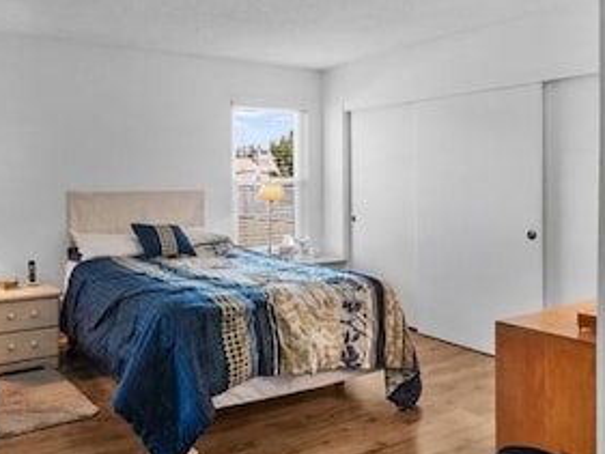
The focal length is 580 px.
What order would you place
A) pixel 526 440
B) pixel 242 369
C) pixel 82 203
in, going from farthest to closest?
pixel 82 203 → pixel 242 369 → pixel 526 440

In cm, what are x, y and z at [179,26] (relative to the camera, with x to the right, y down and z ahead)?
(-92, -149, 409)

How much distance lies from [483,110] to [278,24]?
1.69m

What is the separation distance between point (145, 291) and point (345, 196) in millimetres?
3024

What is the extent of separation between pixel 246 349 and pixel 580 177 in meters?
2.59

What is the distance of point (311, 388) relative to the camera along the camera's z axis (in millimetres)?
3574

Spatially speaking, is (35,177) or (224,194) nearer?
(35,177)

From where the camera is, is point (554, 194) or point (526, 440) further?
point (554, 194)

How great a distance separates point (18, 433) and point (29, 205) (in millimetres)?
1937

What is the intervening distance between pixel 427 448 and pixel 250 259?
1.90 m

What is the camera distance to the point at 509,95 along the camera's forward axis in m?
4.37

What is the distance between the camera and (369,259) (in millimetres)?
5704

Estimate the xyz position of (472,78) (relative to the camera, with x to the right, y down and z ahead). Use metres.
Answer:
(1.28, -1.17, 4.58)

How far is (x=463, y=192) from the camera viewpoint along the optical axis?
4756 mm

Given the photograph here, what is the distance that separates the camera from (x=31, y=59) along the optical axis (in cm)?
418

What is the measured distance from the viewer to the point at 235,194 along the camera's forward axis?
5.50 m

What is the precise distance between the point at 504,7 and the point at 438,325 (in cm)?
254

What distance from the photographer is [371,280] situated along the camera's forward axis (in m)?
3.59

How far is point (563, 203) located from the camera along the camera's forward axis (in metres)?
4.22

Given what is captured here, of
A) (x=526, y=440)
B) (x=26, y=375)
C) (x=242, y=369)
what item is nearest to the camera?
(x=526, y=440)

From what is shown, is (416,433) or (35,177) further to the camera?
(35,177)

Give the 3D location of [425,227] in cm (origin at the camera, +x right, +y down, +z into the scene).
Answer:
(100, -3, 511)

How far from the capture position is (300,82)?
5.85 m
